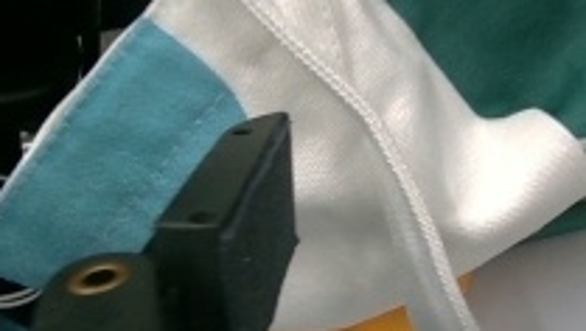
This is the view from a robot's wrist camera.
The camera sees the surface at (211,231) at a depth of 7.2 cm.
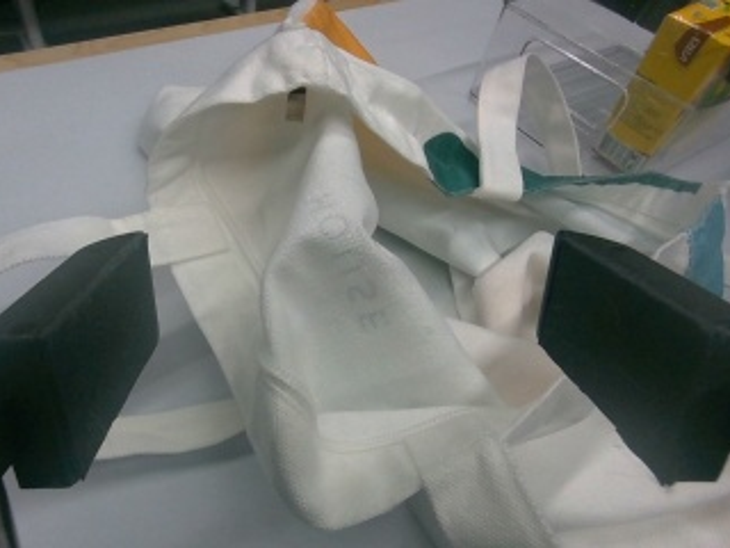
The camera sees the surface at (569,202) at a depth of 29.7 cm.
